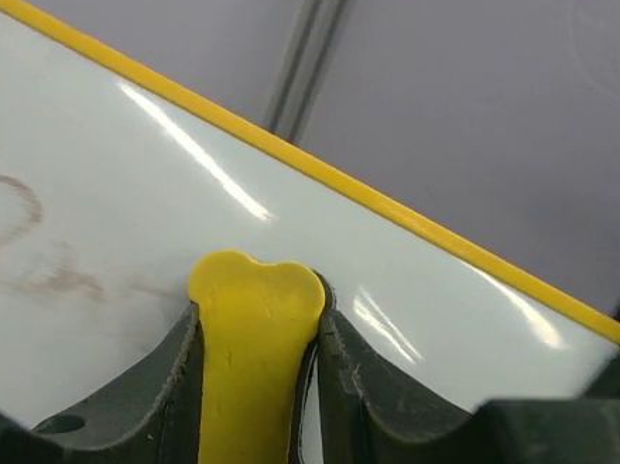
Farther one, the point at [520, 236] or the point at [110, 175]?
The point at [520, 236]
Now determine: the point at [403, 279] or the point at [206, 323], which is farther from the camera?
The point at [403, 279]
Which is nearest the camera out of the point at [110, 294] and the point at [194, 388]?
The point at [194, 388]
Depth to the point at [192, 202], please.
15.6 centimeters
what is distance between the point at [110, 175] and the point at [192, 202]
2.5 centimeters
